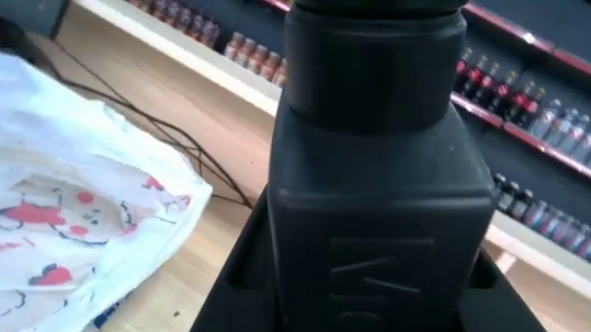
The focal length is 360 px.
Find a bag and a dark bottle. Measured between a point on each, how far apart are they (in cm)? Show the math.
Bag: pixel (91, 196), depth: about 40.7 cm
Dark bottle: pixel (484, 93), depth: about 202.2 cm
Difference across the image: about 132.4 cm
Depth difference = 202.2 - 40.7 = 161.5 cm
Straight-line distance = sqrt(difference across the image^2 + depth difference^2) = sqrt(132.4^2 + 161.5^2) = 208.8 cm
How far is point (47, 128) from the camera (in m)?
0.36
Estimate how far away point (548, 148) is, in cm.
196.1
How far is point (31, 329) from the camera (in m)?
0.25
